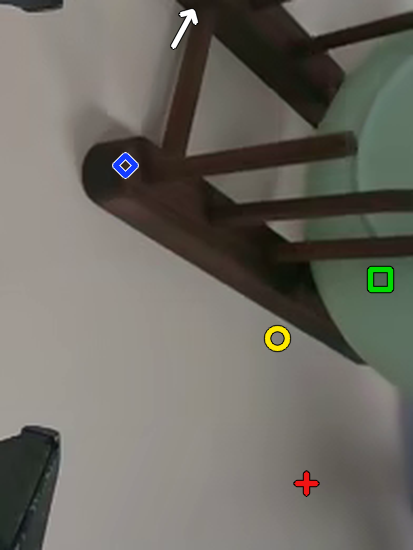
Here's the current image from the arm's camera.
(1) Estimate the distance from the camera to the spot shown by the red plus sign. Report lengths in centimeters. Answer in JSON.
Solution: {"result_cm": 35.3}
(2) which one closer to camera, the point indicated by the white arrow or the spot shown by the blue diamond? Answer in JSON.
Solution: {"result": "spot shown by the blue diamond"}
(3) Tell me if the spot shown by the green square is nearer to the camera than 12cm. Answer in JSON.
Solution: {"result": false}
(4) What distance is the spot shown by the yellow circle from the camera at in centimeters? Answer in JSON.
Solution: {"result_cm": 33.9}
